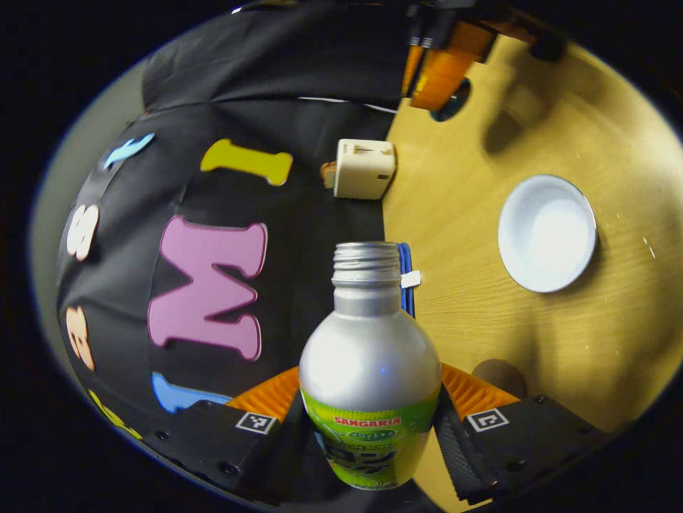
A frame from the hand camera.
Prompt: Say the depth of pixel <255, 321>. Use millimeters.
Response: 477 mm.

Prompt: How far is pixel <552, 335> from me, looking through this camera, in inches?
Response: 5 in.

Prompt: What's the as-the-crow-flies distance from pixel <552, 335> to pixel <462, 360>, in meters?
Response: 0.18 m.

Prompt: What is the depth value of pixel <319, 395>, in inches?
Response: 3 in.

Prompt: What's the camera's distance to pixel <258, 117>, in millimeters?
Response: 617 mm.

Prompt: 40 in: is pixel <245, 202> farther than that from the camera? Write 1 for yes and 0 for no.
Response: 0

